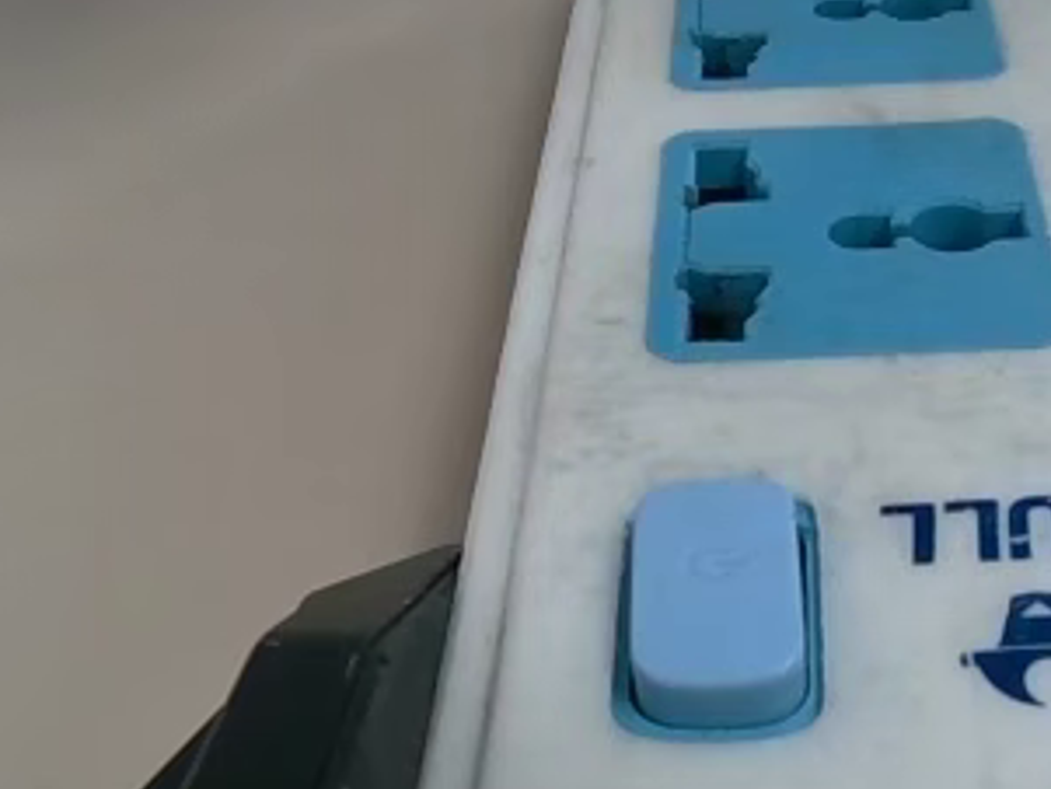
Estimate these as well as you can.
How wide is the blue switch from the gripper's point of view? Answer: 0.012 m.
